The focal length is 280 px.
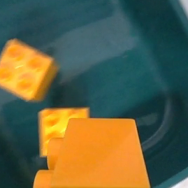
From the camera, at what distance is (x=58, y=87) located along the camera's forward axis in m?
0.23

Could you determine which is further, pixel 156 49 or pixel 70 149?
pixel 156 49

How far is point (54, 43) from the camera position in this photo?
0.758 ft

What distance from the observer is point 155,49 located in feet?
0.72

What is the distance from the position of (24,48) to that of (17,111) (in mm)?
59

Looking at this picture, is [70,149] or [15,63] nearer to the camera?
[70,149]

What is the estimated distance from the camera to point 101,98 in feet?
0.75

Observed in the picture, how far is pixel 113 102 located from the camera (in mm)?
227

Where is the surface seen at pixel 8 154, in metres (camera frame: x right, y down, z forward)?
(-0.069, 0.048, 0.217)

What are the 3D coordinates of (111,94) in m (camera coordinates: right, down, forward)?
(0.014, 0.001, 0.228)

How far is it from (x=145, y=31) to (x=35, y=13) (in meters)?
0.09

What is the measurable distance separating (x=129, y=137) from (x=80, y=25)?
0.18 meters

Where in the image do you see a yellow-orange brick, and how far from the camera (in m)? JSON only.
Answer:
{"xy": [97, 187], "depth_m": 0.047}

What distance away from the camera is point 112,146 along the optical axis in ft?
0.20

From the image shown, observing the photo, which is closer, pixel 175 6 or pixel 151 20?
pixel 175 6

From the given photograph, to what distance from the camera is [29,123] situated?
225 millimetres

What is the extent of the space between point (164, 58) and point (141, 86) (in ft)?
0.10

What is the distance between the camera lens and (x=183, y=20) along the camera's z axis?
0.553 feet
